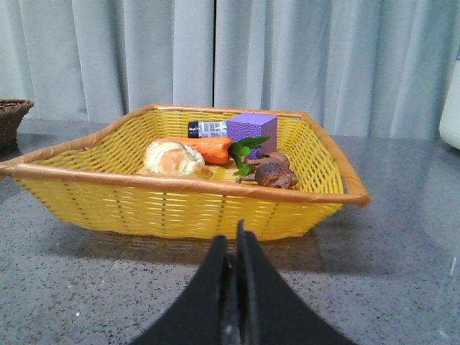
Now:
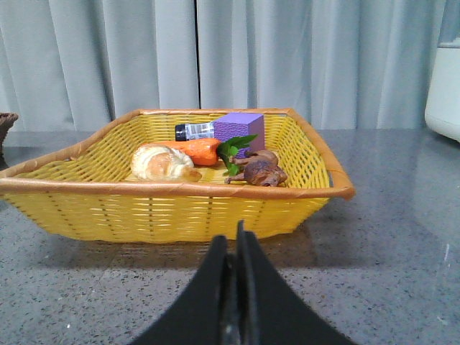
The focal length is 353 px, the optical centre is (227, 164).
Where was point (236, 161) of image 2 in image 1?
[247, 161]
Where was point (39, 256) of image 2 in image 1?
[50, 243]
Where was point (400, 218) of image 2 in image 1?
[411, 228]
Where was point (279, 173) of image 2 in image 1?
[290, 176]
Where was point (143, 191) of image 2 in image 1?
[158, 185]
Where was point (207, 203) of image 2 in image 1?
[220, 201]
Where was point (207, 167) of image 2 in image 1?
[218, 165]
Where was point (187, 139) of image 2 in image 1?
[199, 136]
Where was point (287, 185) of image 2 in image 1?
[298, 189]
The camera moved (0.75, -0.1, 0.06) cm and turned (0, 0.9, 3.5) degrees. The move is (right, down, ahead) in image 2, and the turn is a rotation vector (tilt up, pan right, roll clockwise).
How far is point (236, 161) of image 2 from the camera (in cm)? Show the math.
Match in image 1: (247, 161)
Lens distortion: small
Corrected for the turn = (247, 161) rotated by (0, -0.9, -3.5) degrees = (241, 160)
Disparity in x = 241 - 236 = 5 px, too small to triangulate
Estimated depth ≈ 46.3 cm
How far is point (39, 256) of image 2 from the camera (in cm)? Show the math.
Match in image 1: (50, 243)
Lens distortion: small
Corrected for the turn = (50, 243) rotated by (0, -0.9, -3.5) degrees = (48, 255)
Disparity in x = 48 - 39 = 9 px, too small to triangulate
Estimated depth ≈ 32.2 cm
